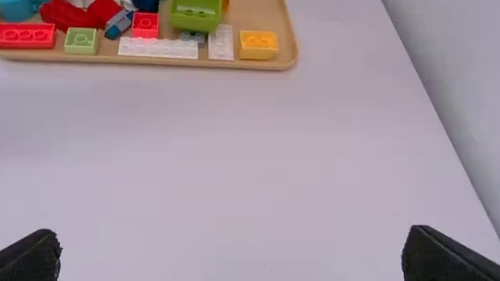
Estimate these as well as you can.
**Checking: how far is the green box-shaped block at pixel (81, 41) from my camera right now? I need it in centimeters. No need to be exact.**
It's roughly 42 centimeters from the lens.

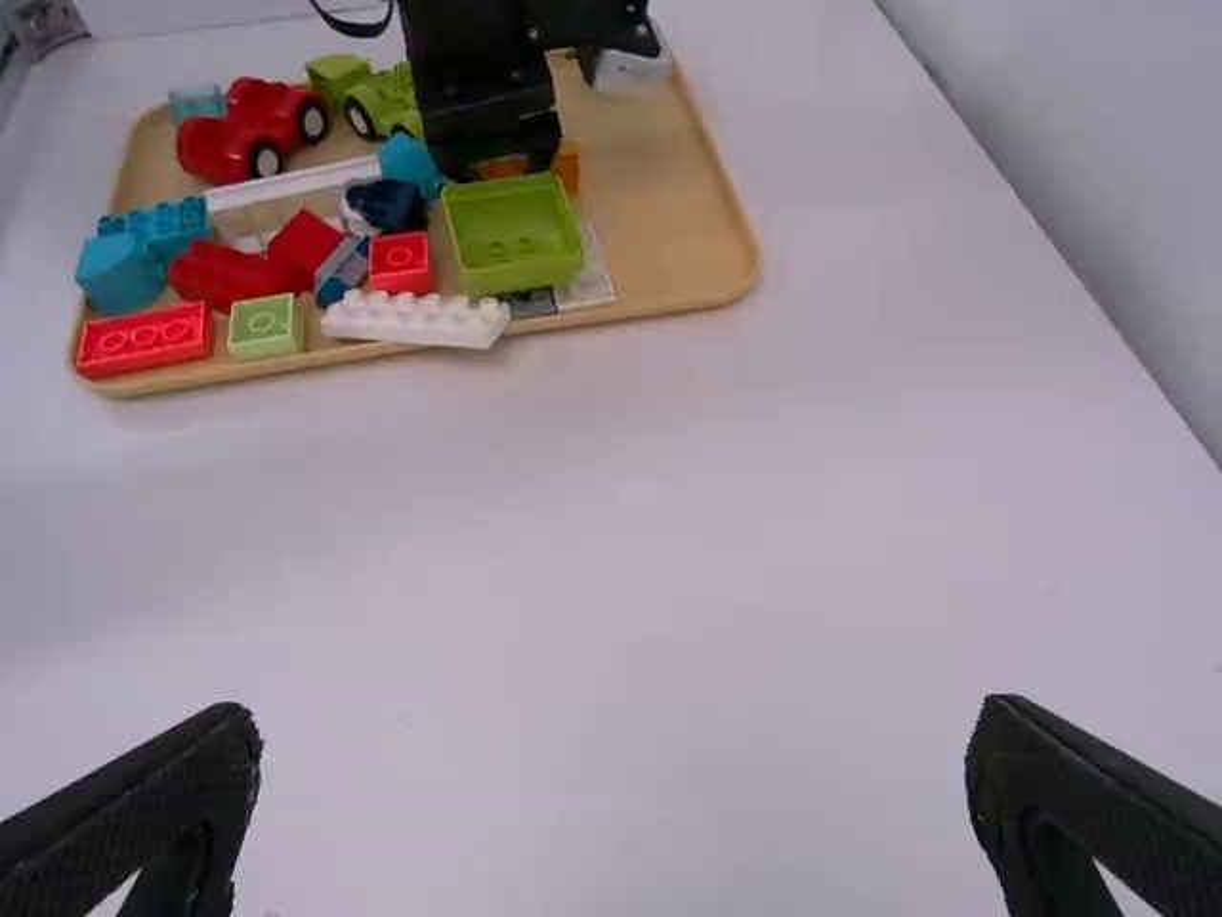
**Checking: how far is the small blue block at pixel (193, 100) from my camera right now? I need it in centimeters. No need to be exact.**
It's roughly 50 centimeters from the lens.

